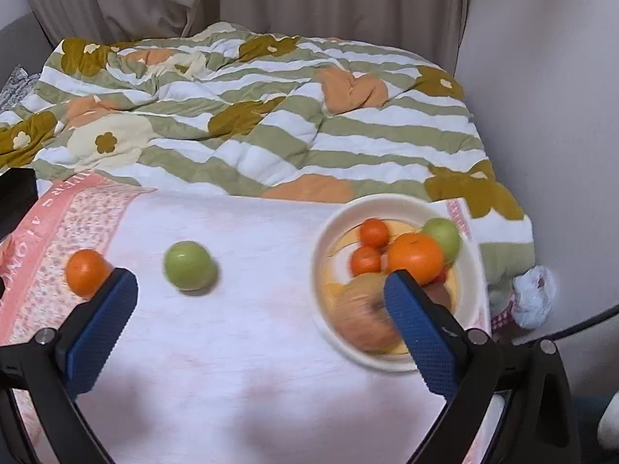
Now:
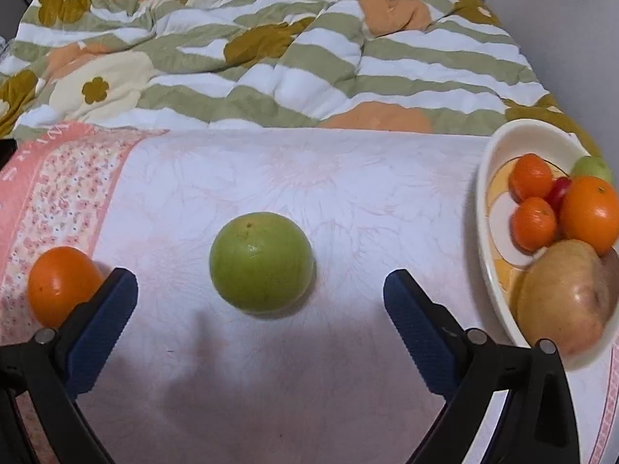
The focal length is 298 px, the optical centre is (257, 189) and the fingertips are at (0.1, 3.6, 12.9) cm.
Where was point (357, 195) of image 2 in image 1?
[247, 239]
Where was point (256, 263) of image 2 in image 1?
[182, 261]
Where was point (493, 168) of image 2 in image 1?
[342, 227]
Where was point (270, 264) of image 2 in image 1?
[187, 262]
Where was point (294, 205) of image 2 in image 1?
[214, 241]
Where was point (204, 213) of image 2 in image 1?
[168, 241]
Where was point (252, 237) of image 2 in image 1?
[181, 250]
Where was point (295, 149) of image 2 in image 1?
[221, 210]
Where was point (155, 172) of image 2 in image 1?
[144, 215]
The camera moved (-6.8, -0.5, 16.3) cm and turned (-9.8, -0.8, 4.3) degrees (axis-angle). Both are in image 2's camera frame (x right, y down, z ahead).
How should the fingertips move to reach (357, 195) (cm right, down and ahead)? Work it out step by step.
Same point in image 1: (247, 239)
Lens distortion: small
Corrected for the turn = (247, 239) rotated by (9.8, 0.8, -4.3) degrees = (253, 188)
Parallax in x = 253 - 357 = -104 px
Pixels from centre = 253 - 257 = -4 px
Depth = (focal length · move right - pixels from centre · move ahead) / parallax = (298 · (-6.8) - (-4) · 16.3) / (-104) = (-2026.4 - (-65.2)) / (-104) = -1961.2 / (-104) = 18.9 cm
Right of the camera ≈ 6.6 cm
Down from the camera ≈ 0.4 cm
Offset = (right, down, depth) - fingertips = (6.6, 0.4, 18.9) - (0.1, 3.6, 12.9) = (6.5, -3.2, 6.0) cm
Would closing now pinch that exact spot? no
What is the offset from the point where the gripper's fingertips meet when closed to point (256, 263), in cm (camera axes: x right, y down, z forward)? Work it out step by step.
Same point in image 1: (182, 261)
Lens distortion: too large to triangulate
Depth ≈ 13.0 cm
Right of the camera = (x - centre x) · depth / focal length = (256 - 257) · 13.0 / 298 = 0.0 cm
Down from the camera = (y - centre y) · depth / focal length = (263 - 189) · 13.0 / 298 = 3.2 cm
Offset = (right, down, depth) - fingertips = (0.0, 3.2, 13.0) - (0.1, 3.6, 12.9) = (-0.1, -0.4, 0.1) cm
Would closing now pinch that exact spot? yes
